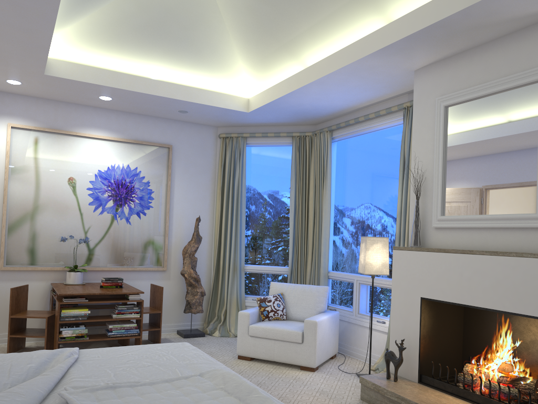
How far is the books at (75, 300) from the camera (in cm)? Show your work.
Edge pixels: (62, 300), (88, 300)
Real span ≈ 22.9 cm
Span in pixels = 88 - 62 = 26 px
Focal length ≈ 470 px
Depth = focal length × real span / span in pixels = 470 × 22.9 / 26 = 414.0 cm
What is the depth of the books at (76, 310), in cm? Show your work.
Edge pixels: (60, 309), (88, 309)
Real span ≈ 25.2 cm
Span in pixels = 88 - 60 = 28 px
Depth = focal length × real span / span in pixels = 470 × 25.2 / 28 = 423.0 cm
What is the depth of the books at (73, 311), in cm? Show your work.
Edge pixels: (60, 311), (90, 311)
Real span ≈ 26.6 cm
Span in pixels = 90 - 60 = 30 px
Depth = focal length × real span / span in pixels = 470 × 26.6 / 30 = 416.7 cm
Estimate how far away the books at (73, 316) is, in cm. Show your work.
Edge pixels: (59, 317), (87, 317)
Real span ≈ 24.6 cm
Span in pixels = 87 - 59 = 28 px
Depth = focal length × real span / span in pixels = 470 × 24.6 / 28 = 412.9 cm
